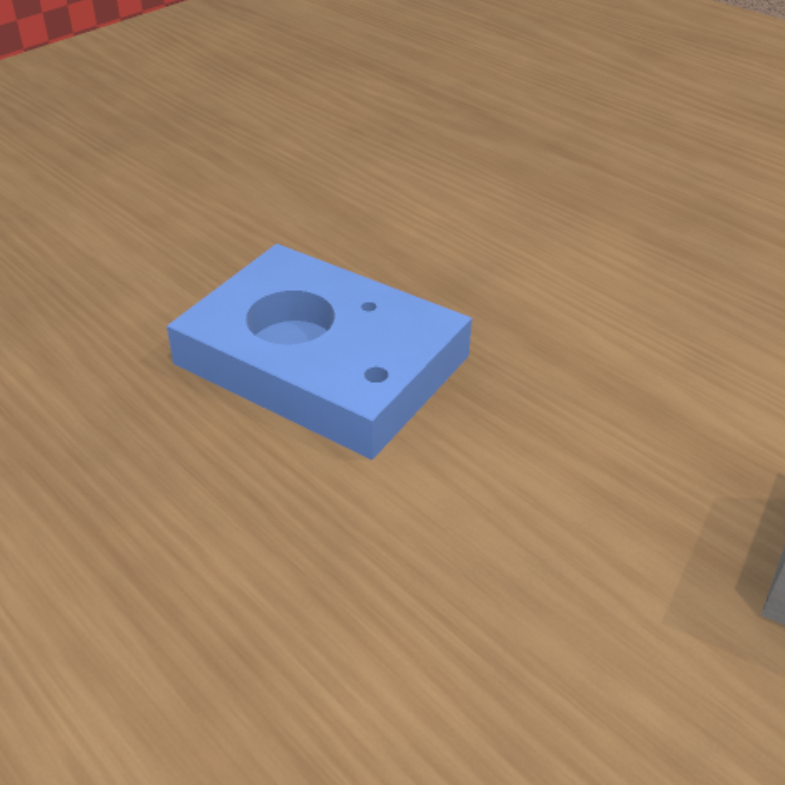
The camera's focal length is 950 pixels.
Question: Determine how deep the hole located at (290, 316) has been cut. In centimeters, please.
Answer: 1.3 cm

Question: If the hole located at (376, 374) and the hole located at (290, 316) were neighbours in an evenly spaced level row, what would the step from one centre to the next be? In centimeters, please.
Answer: 4.2 cm

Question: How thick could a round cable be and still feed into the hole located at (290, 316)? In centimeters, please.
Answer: 3.0 cm

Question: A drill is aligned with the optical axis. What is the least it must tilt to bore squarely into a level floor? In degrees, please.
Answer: 48 deg

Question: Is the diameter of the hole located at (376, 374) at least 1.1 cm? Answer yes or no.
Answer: no

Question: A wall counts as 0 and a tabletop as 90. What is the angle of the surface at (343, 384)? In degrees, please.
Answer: 90 deg

